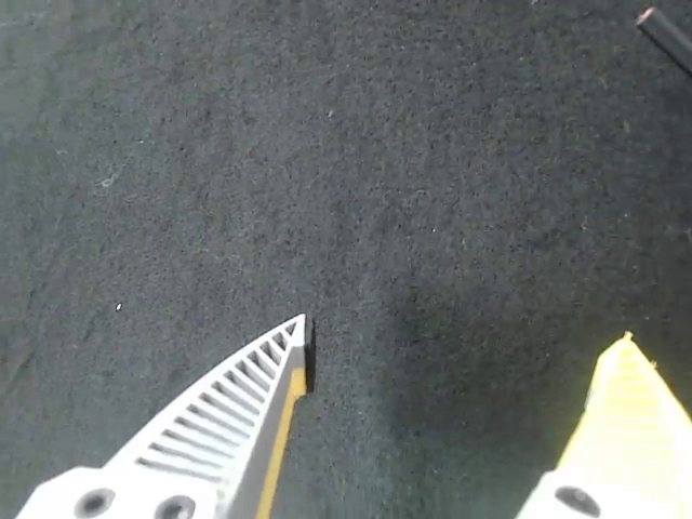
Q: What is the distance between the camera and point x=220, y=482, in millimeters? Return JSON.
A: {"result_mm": 80}
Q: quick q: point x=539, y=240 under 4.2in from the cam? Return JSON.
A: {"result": false}
